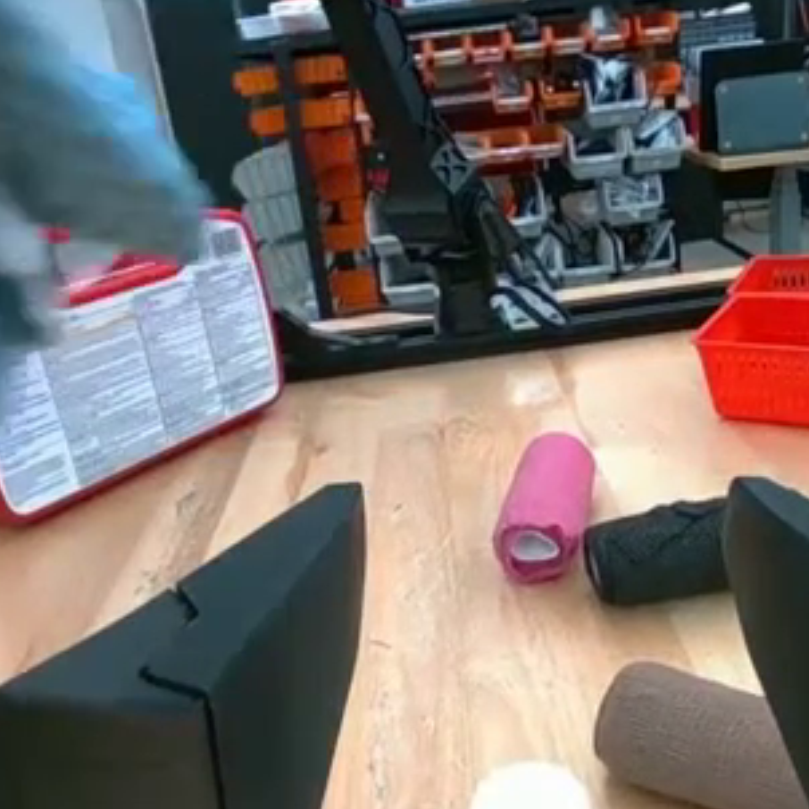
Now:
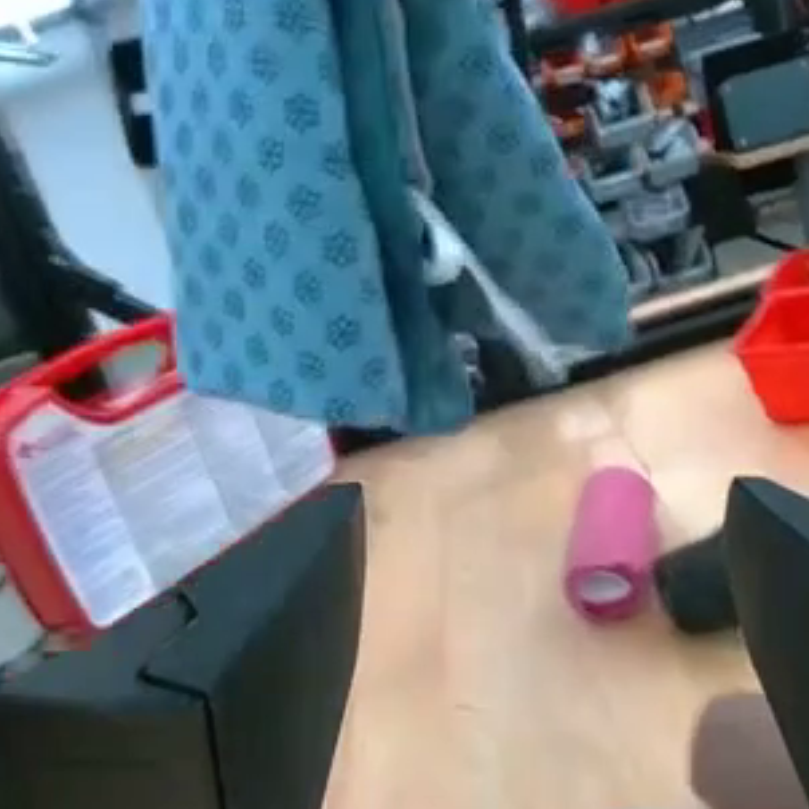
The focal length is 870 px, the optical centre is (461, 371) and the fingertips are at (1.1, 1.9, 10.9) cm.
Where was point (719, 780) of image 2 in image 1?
[624, 745]
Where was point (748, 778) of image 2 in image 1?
[658, 747]
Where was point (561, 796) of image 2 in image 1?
[465, 741]
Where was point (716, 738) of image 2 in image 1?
[629, 703]
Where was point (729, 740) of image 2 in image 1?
[643, 708]
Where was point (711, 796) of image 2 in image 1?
[610, 759]
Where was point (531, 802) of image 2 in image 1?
[434, 742]
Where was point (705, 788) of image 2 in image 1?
[607, 751]
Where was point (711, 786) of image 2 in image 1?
[613, 749]
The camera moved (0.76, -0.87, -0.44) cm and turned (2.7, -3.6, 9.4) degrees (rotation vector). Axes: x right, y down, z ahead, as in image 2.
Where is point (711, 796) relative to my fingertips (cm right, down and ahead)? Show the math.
In image 1: (610, 759)
Lens distortion: small
Without the rotation = (610, 759) rotated by (-2.7, 3.6, -9.4) degrees = (738, 780)
Disparity in x = 738 - 711 = 27 px
Pixels from centre = 738 - 461 = 277 px
Depth = (focal length * move right - pixels from centre * move ahead) / disparity = (870 * 0.76 - 277 * (-0.44)) / 27 = (661.2 - (-121.88)) / 27 = 783.08 / 27 = 29.0 cm
Right of the camera = (x - centre x) * depth / focal length = (711 - 461) * 29.0 / 870 = 8.3 cm
Down from the camera = (y - centre y) * depth / focal length = (796 - 371) * 29.0 / 870 = 14.2 cm
Offset = (right, down, depth) - fingertips = (8.3, 14.2, 29.0) - (1.1, 1.9, 10.9) = (7.2, 12.3, 18.1) cm
Between the fingers? no
